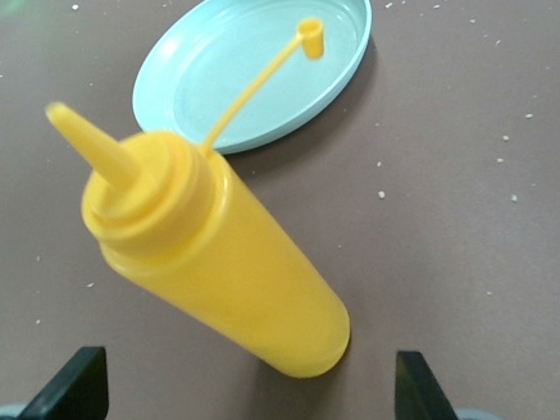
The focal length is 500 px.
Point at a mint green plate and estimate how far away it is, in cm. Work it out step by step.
Position in the image: (249, 51)
Edges: (137, 121), (369, 5)
Size in the image = √((369 − 137)² + (121 − 5)²) = 259 px
Real size ≈ 19.7 cm
Distance = focal length × real size ÷ size in the image = 500 × 19.7 ÷ 259 = 38.0 cm
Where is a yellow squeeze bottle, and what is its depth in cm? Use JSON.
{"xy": [210, 258], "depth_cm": 14.3}
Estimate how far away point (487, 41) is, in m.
0.33
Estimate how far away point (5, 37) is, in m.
0.64
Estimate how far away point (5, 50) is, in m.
0.61
